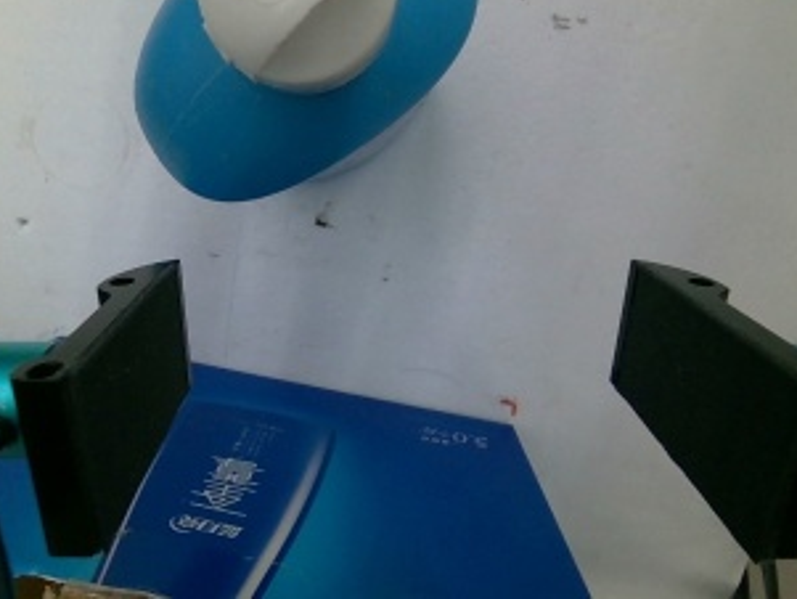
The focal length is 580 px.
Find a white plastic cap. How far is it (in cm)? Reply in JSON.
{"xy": [300, 17], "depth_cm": 8.7}
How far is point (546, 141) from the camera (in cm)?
27.4
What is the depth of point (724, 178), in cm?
27.3
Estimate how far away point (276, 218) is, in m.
0.288
